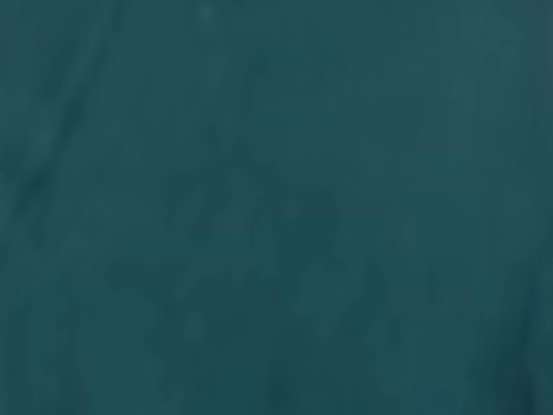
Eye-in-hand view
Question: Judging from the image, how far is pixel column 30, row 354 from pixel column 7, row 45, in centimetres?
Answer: Just about 7.2cm.

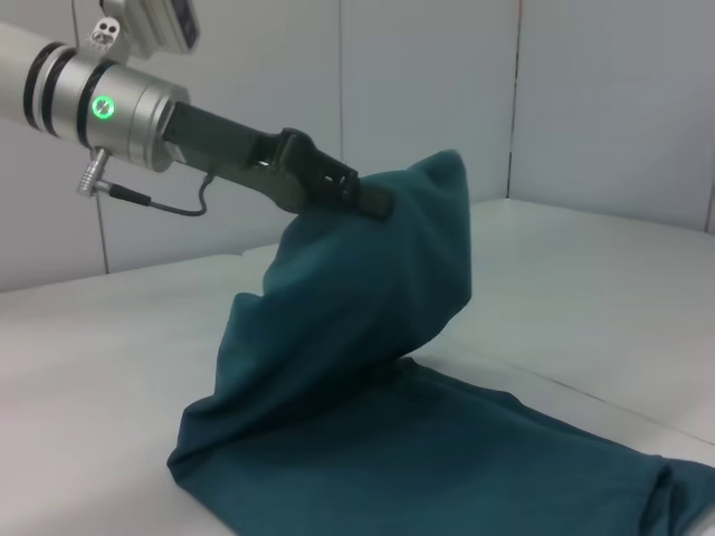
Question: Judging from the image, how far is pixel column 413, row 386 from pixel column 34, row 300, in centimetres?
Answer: Just about 48.3cm.

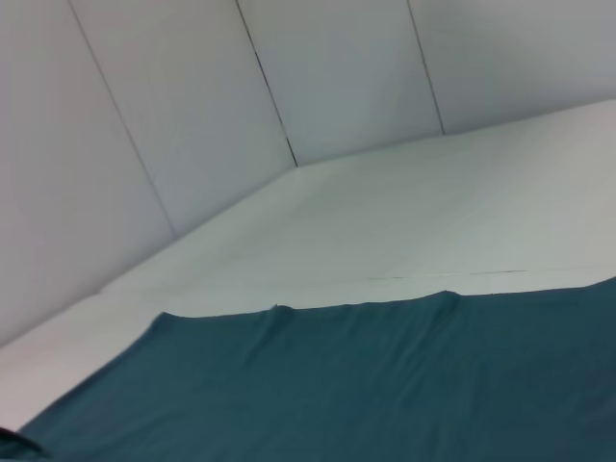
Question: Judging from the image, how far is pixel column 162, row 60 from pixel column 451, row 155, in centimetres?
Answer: Just about 59.1cm.

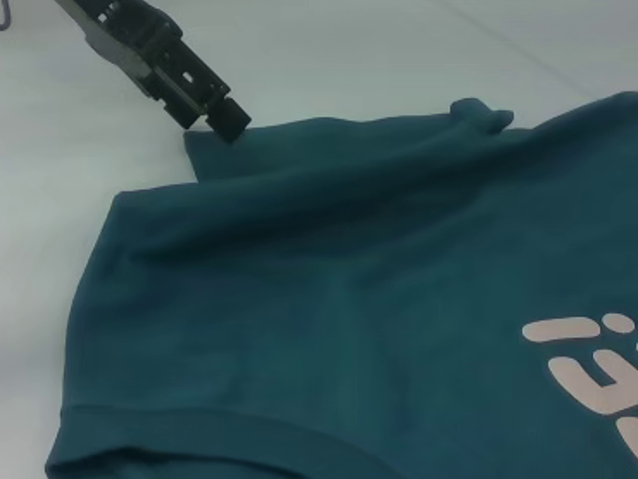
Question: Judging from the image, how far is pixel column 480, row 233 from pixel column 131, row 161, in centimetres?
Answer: Just about 20.0cm.

